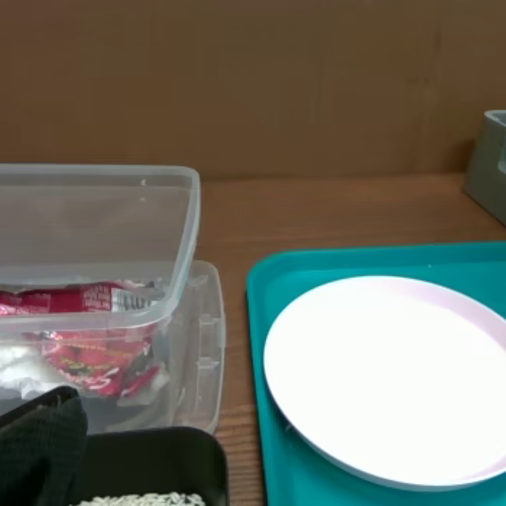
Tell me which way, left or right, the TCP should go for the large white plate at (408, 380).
For alignment with the large white plate at (408, 380), the direction of travel is right.

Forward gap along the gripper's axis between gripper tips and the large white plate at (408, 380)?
Along the gripper's pointing direction, the large white plate at (408, 380) lies ahead of the fingertips by 175 millimeters.

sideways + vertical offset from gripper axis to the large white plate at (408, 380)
The alignment correction needed for the large white plate at (408, 380) in the gripper's own frame is 65 millimeters to the right and 149 millimeters down.

